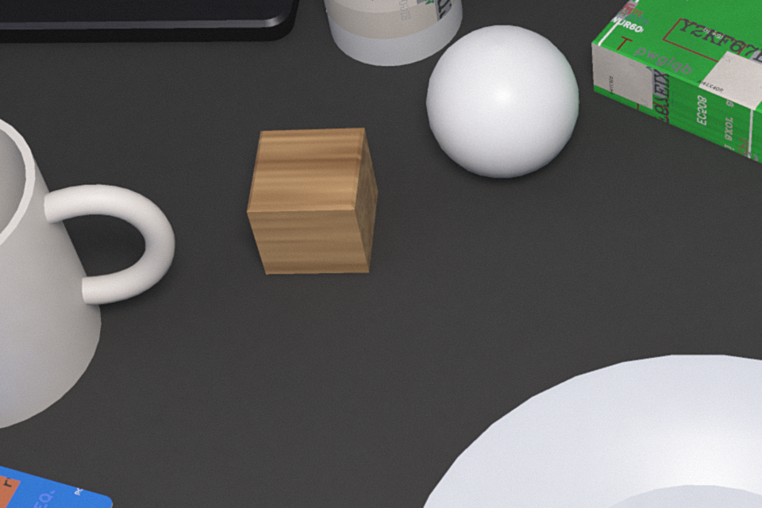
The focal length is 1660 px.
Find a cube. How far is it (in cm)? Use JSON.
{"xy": [313, 201], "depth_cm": 56.9}
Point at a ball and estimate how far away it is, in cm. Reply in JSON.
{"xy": [502, 101], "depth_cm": 57.3}
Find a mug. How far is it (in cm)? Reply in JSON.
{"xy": [55, 278], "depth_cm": 55.3}
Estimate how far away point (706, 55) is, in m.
0.601
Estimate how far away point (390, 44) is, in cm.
64.9
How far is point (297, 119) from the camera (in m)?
0.647
